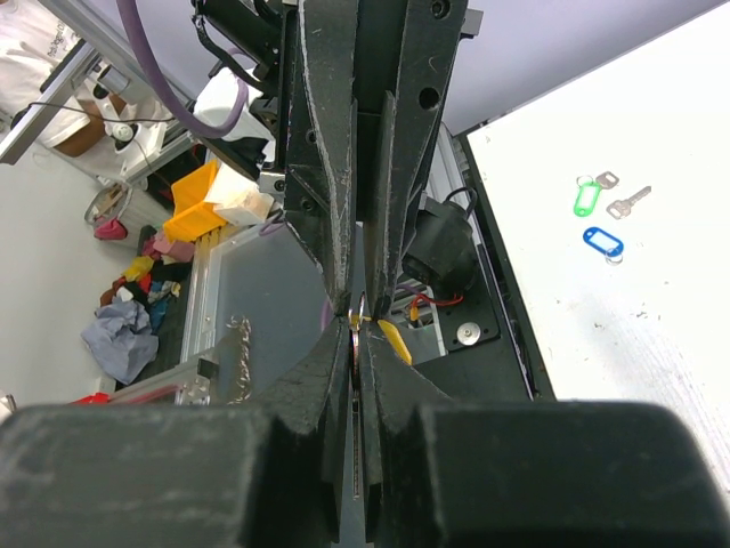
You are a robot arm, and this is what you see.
Can you measure the blue tag located at column 605, row 240 to the loose silver key located at column 630, row 203? A rough figure will do.

0.05 m

Can you measure the white table located at column 639, row 296 to the green tag located at column 586, row 199? A rough figure will do.

0.14 m

Can you measure the spot at column 81, row 184 to the spot at column 561, row 37? A rough figure will do.

2.67 m

Can you measure the spot at column 122, row 300 to the spot at column 180, row 285? A rough figure will do.

0.29 m

Can you measure the spot at column 468, row 266 to the spot at column 678, row 410? A rough figure will do.

0.25 m

